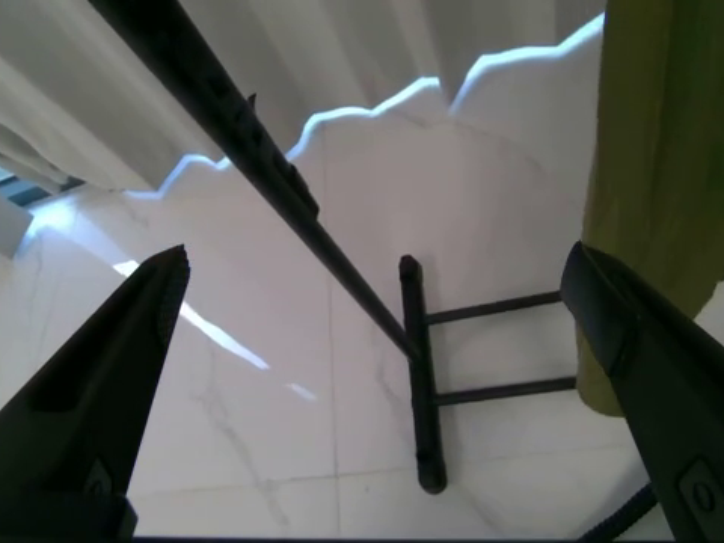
Question: What depth would a depth sensor at the camera report for the spot at pixel 230,100 in centimetres?
Answer: 35.9

Question: What depth would a depth sensor at the camera report for the spot at pixel 311,205 in centimetres?
Answer: 47.8

Question: What depth would a depth sensor at the camera report for the spot at pixel 397,192 in centimetres?
Answer: 105.0

Question: What depth would a depth sensor at the camera report for the spot at pixel 98,171 in centimetres?
Answer: 128.0

Question: What depth would a depth sensor at the camera report for the spot at pixel 610,441 in centimetres?
Answer: 71.2

